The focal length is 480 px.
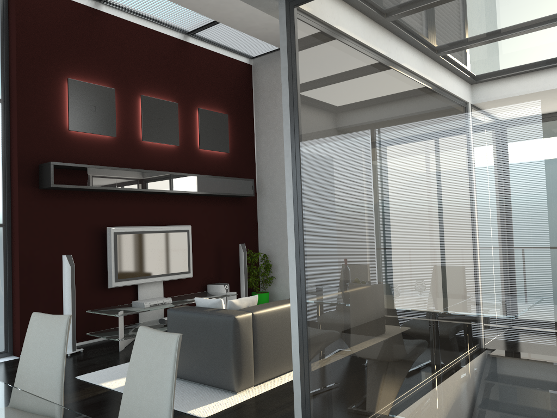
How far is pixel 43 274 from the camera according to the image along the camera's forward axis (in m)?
5.87

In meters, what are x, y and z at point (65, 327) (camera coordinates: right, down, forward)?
(-1.11, 0.61, 2.50)

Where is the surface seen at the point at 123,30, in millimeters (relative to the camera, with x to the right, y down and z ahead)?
(-2238, -2568, 6952)

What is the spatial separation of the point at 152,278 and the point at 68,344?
4.85ft

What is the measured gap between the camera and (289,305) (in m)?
4.63

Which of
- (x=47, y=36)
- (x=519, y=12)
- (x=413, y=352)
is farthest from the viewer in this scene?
(x=47, y=36)

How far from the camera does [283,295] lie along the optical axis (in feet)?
28.1

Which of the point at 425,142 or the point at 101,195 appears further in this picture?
the point at 101,195

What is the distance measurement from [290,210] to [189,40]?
607 cm

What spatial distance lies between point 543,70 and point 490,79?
201 millimetres

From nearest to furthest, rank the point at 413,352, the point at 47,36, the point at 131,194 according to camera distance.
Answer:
the point at 413,352 < the point at 47,36 < the point at 131,194

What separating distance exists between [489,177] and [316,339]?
1.23m

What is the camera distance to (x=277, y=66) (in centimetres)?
871

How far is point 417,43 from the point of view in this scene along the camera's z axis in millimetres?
2290

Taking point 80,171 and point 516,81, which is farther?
point 80,171

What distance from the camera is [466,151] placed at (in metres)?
2.14

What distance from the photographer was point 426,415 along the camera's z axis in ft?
7.37

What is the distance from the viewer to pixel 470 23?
2136 mm

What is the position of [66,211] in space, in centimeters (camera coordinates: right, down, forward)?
(-270, 3, 614)

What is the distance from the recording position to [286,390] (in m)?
4.11

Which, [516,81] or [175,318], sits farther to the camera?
[175,318]

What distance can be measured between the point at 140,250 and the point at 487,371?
17.9 feet

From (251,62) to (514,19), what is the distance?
7491 millimetres
